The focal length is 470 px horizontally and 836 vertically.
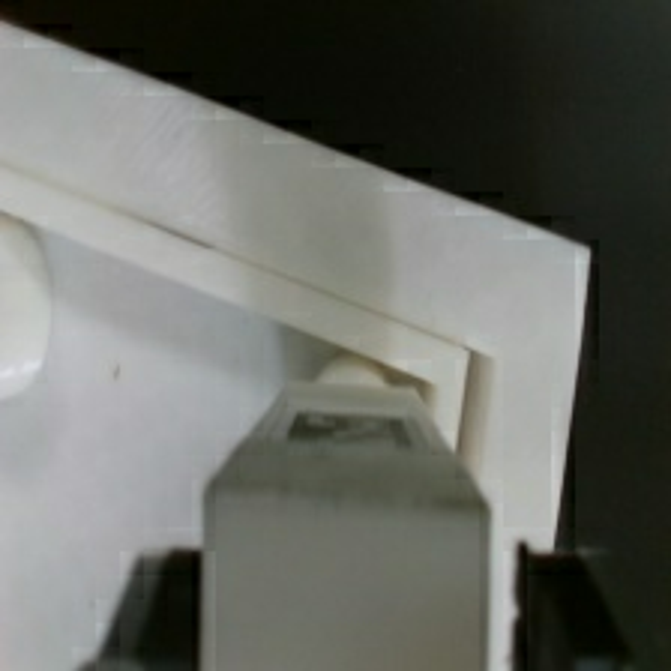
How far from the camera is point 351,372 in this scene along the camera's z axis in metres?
0.132

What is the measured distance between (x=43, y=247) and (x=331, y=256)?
0.316 feet

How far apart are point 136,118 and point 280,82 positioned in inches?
1.73

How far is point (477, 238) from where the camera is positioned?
123mm

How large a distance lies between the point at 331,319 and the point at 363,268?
12 millimetres

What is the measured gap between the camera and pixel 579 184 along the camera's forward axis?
14.7 cm

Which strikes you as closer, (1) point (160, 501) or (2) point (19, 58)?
(2) point (19, 58)

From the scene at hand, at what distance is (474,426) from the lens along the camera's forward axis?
0.407ft

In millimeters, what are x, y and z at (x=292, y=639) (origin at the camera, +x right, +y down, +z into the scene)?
(-6, 22, 60)

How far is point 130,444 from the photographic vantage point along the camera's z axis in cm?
15.4

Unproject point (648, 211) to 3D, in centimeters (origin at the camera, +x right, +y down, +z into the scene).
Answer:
(9.5, -2.1, 14.6)

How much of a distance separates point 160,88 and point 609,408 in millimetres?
143

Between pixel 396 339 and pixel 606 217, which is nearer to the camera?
pixel 396 339

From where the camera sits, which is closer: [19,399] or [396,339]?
[396,339]

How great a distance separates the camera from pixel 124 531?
0.508 feet

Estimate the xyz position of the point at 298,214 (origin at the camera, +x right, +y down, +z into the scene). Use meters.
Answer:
(-0.011, -0.017, 0.125)

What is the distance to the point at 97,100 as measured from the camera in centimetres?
12.7

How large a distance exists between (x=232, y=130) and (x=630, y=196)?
120mm

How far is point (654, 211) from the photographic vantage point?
146 mm

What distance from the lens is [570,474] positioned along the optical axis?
0.489 ft
